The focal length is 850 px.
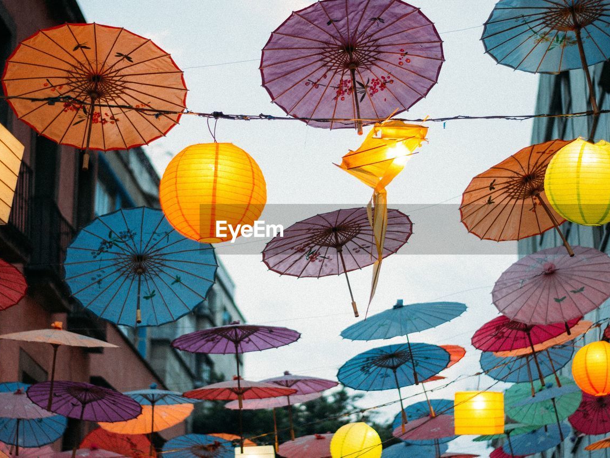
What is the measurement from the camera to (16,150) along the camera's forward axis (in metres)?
5.77

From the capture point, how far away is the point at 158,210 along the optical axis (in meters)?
9.25

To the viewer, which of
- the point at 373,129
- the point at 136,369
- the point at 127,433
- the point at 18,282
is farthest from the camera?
the point at 136,369

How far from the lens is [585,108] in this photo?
15.6 metres

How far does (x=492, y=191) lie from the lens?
8.75 meters

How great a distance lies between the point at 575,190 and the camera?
21.6ft

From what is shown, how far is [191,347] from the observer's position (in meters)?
10.3

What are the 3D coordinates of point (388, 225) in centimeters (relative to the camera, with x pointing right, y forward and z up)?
(91, 928, 4)

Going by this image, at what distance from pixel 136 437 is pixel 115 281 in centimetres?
444

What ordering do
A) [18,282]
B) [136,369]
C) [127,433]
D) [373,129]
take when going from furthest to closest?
[136,369]
[127,433]
[18,282]
[373,129]

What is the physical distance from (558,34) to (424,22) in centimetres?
164

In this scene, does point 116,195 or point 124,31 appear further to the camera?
point 116,195

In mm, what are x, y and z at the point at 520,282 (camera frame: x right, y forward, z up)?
(2382, 9390, -587)

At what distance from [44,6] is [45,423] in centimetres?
740

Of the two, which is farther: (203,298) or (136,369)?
(136,369)

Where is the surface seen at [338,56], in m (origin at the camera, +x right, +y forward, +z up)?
(0.29, 7.41, 1.50)

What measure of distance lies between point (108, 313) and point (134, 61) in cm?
306

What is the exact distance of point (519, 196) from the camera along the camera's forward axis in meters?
8.79

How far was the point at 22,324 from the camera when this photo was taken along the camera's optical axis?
42.1ft

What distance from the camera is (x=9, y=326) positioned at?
1219cm

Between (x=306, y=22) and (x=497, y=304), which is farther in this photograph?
(x=497, y=304)

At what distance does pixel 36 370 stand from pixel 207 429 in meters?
13.5

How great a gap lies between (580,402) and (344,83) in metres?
5.53
